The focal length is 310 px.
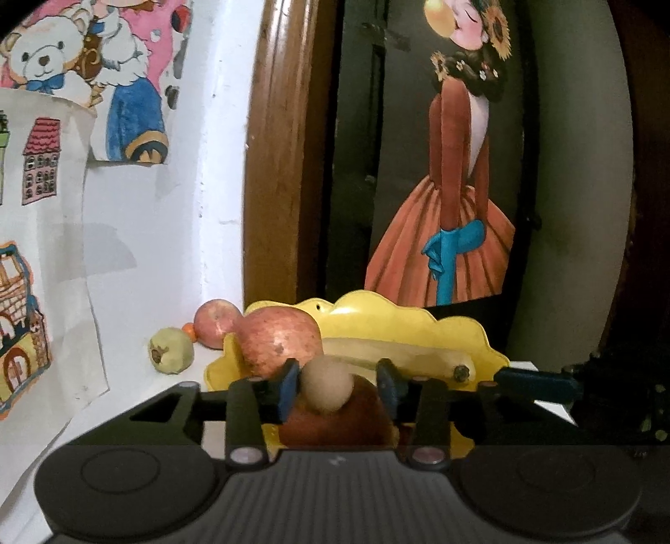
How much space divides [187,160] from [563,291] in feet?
4.16

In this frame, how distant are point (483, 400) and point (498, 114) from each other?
3.205ft

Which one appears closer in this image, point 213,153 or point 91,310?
point 91,310

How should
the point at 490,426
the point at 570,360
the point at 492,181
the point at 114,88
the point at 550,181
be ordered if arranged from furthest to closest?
1. the point at 550,181
2. the point at 570,360
3. the point at 492,181
4. the point at 114,88
5. the point at 490,426

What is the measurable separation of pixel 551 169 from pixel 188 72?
53.38 inches

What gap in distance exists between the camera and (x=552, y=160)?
101.2 cm

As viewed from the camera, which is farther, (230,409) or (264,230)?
(264,230)

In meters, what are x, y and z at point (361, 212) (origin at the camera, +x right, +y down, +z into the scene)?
(0.052, -0.165, 0.645)

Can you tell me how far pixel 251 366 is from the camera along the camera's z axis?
0.596ft

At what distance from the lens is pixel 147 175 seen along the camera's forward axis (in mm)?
268

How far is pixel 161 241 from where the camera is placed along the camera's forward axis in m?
0.32

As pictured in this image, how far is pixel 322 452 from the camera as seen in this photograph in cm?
5.9

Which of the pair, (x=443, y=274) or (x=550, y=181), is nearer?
(x=443, y=274)

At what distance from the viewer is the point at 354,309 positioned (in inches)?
11.91

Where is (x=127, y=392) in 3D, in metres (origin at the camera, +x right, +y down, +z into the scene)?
(-0.217, 0.106, 0.255)

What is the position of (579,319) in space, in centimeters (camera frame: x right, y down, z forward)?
(87.9, 10.6, 87.1)

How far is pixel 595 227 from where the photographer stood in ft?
2.66

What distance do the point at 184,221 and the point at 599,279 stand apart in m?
1.18

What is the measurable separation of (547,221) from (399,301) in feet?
2.83

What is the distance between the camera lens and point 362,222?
654mm

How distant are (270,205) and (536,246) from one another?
4.016 ft

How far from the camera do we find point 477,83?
673 mm

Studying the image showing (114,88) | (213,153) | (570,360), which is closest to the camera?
(114,88)
